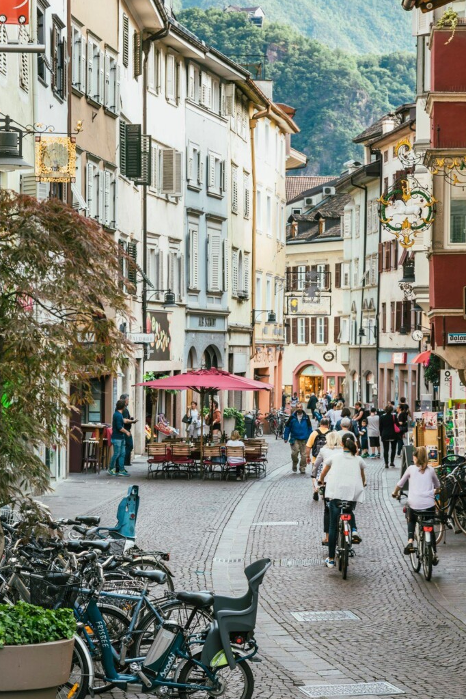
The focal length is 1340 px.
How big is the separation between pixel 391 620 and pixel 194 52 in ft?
121

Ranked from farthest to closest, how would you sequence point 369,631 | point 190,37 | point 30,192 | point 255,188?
1. point 255,188
2. point 190,37
3. point 30,192
4. point 369,631

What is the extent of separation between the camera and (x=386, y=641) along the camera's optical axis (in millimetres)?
12502

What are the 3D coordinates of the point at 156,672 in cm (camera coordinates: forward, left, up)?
(941, 54, -226)

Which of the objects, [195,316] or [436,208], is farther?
[195,316]

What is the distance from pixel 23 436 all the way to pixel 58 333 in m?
0.74

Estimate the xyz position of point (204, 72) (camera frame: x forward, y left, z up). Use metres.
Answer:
(51.00, 1.08, 10.52)

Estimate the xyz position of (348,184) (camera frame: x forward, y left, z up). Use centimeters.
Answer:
(7563, -649, 928)

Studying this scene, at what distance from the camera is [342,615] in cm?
1394

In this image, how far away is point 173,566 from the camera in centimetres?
1697

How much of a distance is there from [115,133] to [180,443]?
9680 mm

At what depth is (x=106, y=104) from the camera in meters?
36.6

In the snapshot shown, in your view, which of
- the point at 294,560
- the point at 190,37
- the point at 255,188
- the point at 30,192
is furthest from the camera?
the point at 255,188

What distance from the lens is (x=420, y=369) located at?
60.3m

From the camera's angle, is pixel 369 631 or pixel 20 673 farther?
pixel 369 631

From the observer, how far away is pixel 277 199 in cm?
6717

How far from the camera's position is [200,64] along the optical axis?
5041 cm

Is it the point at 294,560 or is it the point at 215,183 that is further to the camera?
the point at 215,183

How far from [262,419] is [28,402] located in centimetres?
5245

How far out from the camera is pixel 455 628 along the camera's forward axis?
1318 centimetres

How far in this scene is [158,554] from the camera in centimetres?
1162

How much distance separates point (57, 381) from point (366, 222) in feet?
215

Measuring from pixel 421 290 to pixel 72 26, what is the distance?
473 inches
